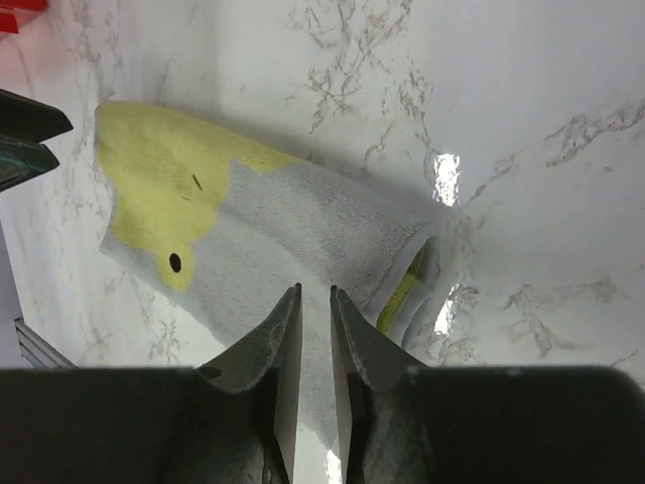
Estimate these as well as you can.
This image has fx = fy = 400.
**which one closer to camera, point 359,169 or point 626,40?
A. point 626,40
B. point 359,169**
A. point 626,40

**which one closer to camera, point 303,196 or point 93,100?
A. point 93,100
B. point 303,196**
B. point 303,196

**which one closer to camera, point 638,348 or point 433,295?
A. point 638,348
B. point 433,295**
A. point 638,348

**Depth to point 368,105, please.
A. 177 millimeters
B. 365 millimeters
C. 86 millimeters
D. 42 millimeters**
A. 177 millimeters

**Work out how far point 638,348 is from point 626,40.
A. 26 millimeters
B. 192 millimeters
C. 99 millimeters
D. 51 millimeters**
C. 99 millimeters

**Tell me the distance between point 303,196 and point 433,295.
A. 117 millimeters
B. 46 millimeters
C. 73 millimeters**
C. 73 millimeters

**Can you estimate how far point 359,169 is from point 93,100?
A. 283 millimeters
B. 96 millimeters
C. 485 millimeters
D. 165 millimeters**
A. 283 millimeters

